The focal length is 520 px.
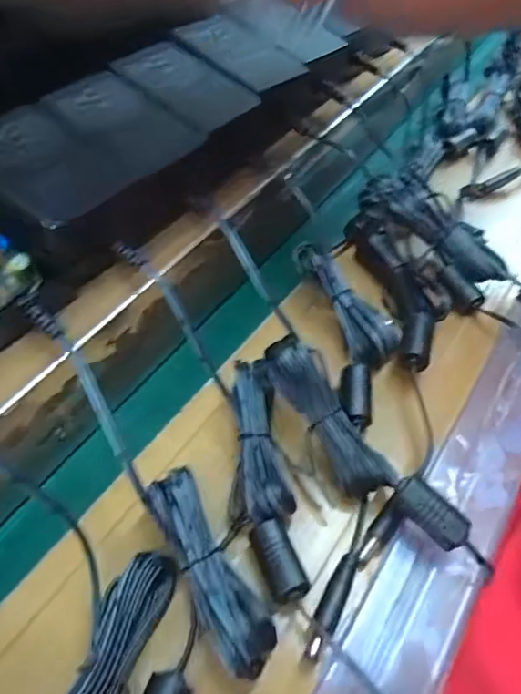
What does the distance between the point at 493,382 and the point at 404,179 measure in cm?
13.5

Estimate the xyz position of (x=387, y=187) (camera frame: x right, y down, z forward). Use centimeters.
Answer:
(7.4, -9.3, 30.5)

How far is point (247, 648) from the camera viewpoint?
0.17 metres

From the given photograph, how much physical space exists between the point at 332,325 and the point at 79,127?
153mm

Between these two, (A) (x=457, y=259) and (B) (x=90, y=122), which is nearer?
(B) (x=90, y=122)

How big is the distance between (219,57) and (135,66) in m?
0.04

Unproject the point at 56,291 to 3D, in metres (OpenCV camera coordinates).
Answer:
(-0.082, -0.022, 0.210)

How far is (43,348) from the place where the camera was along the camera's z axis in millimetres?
199

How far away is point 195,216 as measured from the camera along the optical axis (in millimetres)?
245

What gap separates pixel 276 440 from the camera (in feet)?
0.74

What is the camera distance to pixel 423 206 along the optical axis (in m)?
0.28

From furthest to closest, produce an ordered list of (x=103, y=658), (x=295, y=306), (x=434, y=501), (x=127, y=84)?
1. (x=295, y=306)
2. (x=127, y=84)
3. (x=434, y=501)
4. (x=103, y=658)

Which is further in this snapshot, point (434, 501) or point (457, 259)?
point (457, 259)

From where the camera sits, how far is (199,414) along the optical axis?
23.8 cm

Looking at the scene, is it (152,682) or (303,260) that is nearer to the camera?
(152,682)

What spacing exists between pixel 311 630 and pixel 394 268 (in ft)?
0.59

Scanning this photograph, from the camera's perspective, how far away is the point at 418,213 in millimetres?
285

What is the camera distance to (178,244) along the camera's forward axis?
232mm

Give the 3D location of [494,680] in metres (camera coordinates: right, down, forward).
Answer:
(0.118, 0.169, 0.264)

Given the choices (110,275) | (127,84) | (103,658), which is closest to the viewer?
(103,658)

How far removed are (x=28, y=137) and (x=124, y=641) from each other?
193 mm

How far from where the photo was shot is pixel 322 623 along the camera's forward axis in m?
0.18

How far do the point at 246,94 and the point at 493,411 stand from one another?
19.2 centimetres
